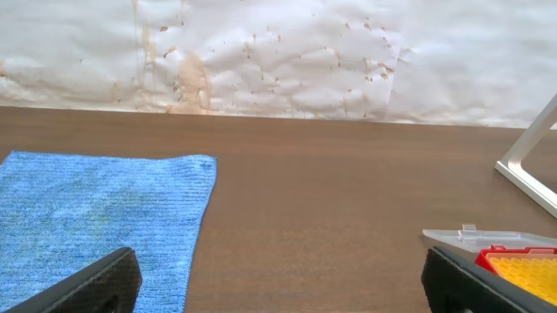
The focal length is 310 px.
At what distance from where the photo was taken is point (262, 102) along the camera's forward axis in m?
0.617

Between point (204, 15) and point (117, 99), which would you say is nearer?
point (204, 15)

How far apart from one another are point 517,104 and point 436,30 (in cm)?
25.8

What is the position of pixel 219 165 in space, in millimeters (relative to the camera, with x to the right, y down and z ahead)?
(-88, 14, 458)

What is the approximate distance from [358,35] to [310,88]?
0.430ft

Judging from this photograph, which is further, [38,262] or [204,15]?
[204,15]

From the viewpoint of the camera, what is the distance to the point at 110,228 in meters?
0.331

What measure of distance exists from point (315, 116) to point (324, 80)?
0.247ft

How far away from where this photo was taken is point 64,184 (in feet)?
1.279

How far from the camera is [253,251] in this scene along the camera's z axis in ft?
1.052

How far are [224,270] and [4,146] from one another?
42.8 centimetres

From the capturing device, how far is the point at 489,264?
0.258 m

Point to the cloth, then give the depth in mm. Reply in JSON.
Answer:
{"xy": [83, 218], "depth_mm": 340}

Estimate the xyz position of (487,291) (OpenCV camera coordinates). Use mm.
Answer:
(46, 30, 67)

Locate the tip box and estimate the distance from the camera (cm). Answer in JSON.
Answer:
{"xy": [536, 272], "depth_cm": 25.1}

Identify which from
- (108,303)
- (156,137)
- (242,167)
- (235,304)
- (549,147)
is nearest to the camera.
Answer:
(108,303)

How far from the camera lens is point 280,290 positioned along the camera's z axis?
0.928 feet

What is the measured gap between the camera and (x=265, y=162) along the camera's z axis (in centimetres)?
47.5

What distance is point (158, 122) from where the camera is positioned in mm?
571
